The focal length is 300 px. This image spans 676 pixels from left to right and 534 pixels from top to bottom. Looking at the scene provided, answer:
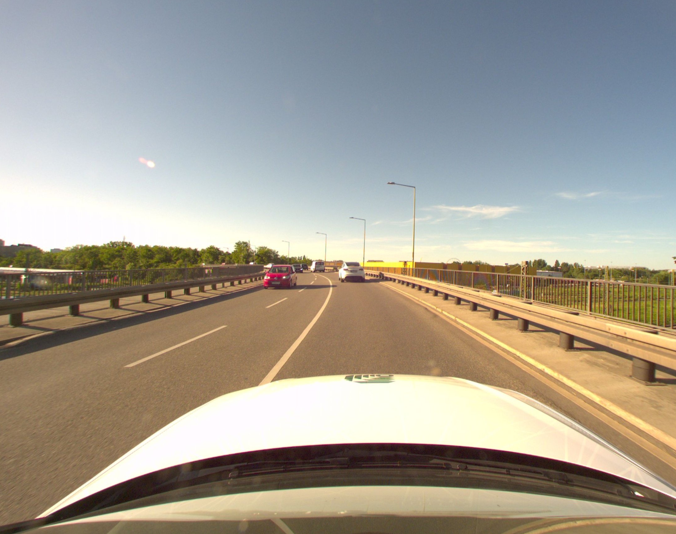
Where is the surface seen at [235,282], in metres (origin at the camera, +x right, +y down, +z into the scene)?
(-6.83, 1.04, 21.19)

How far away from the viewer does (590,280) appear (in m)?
7.37

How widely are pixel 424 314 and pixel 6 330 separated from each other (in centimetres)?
965

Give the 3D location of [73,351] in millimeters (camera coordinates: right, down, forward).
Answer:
(-4576, 1442, 5763)

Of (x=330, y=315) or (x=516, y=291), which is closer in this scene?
(x=330, y=315)

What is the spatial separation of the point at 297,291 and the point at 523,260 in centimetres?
1858

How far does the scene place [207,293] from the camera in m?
15.2

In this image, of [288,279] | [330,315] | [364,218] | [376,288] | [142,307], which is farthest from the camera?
[364,218]

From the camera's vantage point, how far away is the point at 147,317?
9.17 meters

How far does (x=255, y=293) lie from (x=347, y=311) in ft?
23.9

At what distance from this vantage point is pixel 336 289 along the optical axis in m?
16.9

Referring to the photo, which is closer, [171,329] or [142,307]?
[171,329]

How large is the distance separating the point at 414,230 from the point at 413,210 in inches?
71.6

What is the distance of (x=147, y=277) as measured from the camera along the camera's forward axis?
1593 cm

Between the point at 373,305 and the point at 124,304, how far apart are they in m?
8.41

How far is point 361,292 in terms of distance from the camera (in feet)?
48.4

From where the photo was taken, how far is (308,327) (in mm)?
7067

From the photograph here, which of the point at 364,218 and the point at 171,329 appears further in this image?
the point at 364,218

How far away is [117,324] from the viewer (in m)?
8.37

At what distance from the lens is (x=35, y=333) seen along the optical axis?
7.15 m

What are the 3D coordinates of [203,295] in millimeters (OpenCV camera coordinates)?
(-6004, 1262, 14343)

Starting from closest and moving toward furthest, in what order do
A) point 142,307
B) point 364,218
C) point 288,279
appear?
point 142,307, point 288,279, point 364,218

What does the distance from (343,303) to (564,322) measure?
24.7 ft
